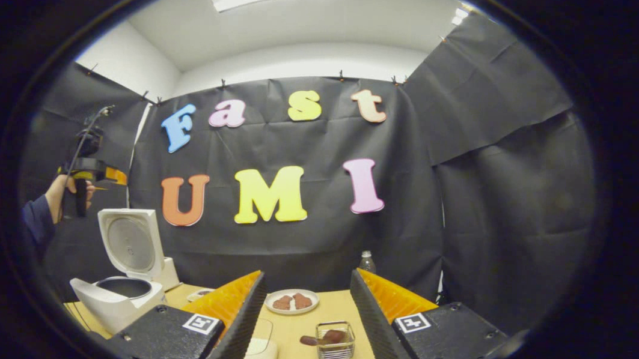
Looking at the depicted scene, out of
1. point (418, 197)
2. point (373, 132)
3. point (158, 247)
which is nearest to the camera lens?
point (158, 247)

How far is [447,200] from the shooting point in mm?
823

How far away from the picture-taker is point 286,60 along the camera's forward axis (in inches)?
50.17

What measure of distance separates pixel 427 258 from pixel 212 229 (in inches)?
44.30

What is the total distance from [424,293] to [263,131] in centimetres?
136.9

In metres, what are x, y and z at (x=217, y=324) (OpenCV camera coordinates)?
(-0.044, 0.072, 0.052)

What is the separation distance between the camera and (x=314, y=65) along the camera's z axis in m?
1.237

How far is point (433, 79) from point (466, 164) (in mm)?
587

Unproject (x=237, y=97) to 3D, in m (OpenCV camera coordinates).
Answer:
(-0.497, -0.602, 1.027)

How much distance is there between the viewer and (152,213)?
0.359 meters

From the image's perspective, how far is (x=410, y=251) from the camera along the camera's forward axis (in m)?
0.836

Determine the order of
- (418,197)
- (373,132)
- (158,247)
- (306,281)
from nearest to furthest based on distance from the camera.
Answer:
1. (158,247)
2. (306,281)
3. (418,197)
4. (373,132)

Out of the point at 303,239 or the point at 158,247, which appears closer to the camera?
the point at 158,247

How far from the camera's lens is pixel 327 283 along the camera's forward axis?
784 mm

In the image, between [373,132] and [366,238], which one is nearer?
[366,238]

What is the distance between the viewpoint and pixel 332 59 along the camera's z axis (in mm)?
1269

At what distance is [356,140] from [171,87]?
6.901 feet

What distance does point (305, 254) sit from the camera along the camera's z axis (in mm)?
813

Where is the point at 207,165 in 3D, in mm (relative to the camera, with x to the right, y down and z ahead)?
(-593, -99, 897)

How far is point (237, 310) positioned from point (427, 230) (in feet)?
3.321

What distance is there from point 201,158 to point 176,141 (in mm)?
250

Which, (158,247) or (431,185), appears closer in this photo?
(158,247)

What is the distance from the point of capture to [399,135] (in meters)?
1.004
